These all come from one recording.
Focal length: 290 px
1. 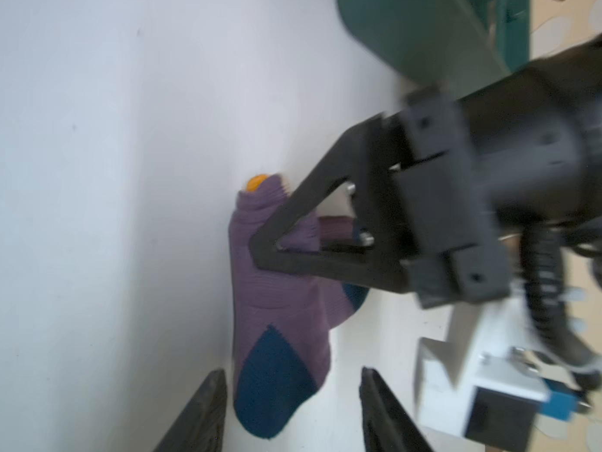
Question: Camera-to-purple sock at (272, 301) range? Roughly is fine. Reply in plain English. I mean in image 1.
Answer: Along the camera's viewing axis, the purple sock at (272, 301) is 15 cm out.

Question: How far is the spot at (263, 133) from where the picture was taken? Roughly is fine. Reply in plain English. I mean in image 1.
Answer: The camera's distance to the spot at (263, 133) comes out to 18 cm.

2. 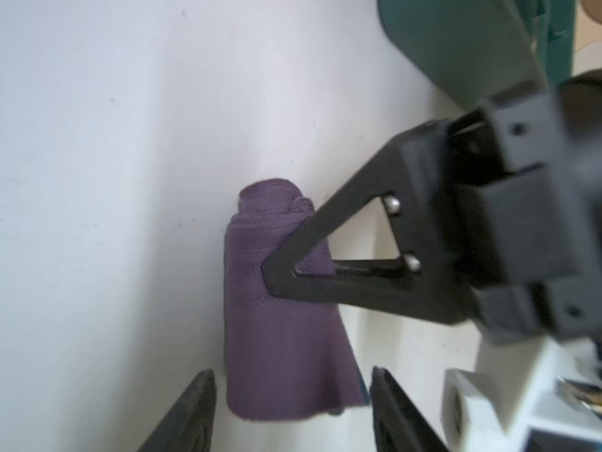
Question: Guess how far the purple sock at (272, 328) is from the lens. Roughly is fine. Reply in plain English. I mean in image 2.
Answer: Judging by eye, the purple sock at (272, 328) is 13 cm from the camera.

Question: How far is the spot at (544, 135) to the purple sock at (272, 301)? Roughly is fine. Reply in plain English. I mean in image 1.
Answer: The direct distance between the spot at (544, 135) and the purple sock at (272, 301) works out to 13 cm.

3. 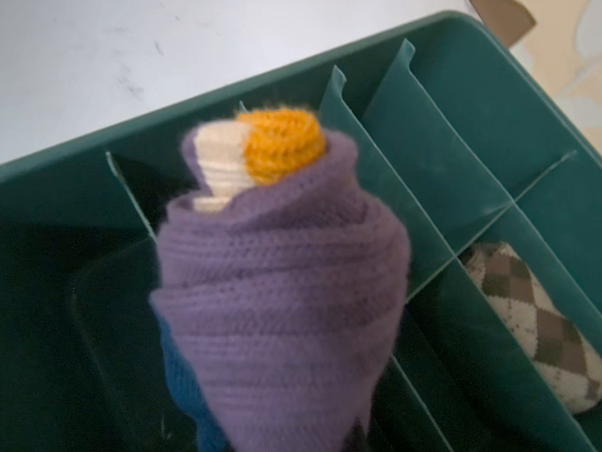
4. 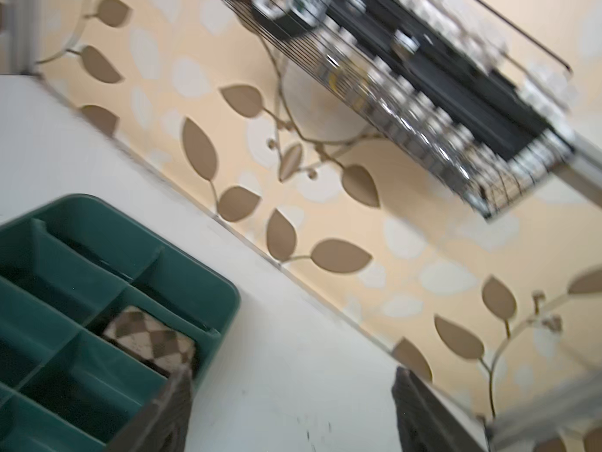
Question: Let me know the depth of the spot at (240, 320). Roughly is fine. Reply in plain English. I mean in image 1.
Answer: The range from the camera to the spot at (240, 320) is 15 cm.

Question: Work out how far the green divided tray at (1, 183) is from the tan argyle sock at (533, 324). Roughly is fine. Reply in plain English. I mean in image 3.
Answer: A string stretched from the green divided tray at (1, 183) to the tan argyle sock at (533, 324) would measure 25 cm.

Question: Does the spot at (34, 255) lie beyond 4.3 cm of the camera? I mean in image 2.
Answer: Yes.

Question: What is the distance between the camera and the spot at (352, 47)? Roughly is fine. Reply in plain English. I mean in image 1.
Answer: The depth of the spot at (352, 47) is 25 cm.

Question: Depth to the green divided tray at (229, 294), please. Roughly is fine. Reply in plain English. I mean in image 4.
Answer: The green divided tray at (229, 294) is at a depth of 37 cm.

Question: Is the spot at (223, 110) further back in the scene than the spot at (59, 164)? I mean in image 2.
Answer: Yes.

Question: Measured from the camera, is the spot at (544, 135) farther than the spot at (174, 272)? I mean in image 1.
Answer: No.

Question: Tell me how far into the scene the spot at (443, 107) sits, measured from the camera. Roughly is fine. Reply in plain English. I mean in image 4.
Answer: The distance between the lens and the spot at (443, 107) is 28 cm.

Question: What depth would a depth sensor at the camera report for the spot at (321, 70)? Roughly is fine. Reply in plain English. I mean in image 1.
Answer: The camera sees the spot at (321, 70) at a depth of 22 cm.

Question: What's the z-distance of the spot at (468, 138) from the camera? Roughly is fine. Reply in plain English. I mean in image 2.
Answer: The range from the camera to the spot at (468, 138) is 10 cm.

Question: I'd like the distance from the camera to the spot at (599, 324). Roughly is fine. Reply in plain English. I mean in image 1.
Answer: Measured from the camera, the spot at (599, 324) is 49 cm away.

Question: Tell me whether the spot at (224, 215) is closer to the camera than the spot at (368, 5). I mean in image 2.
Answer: Yes.

